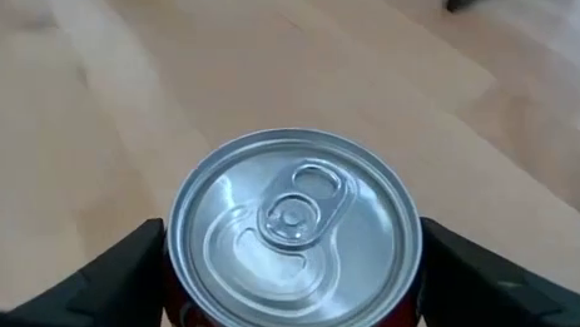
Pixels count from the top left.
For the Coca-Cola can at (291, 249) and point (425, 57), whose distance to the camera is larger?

Point (425, 57).

